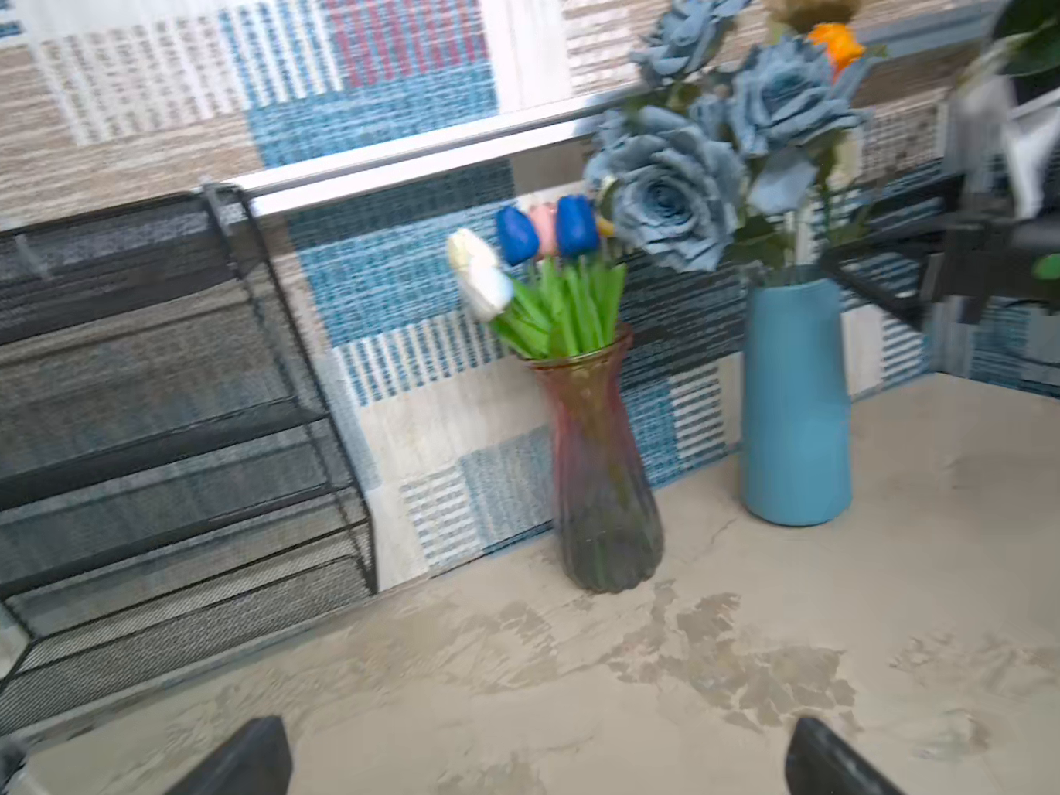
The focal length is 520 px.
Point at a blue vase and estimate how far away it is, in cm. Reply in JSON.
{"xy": [795, 394], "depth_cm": 45.2}
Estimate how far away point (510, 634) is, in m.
0.462
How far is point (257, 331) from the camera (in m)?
0.456
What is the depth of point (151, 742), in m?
0.448
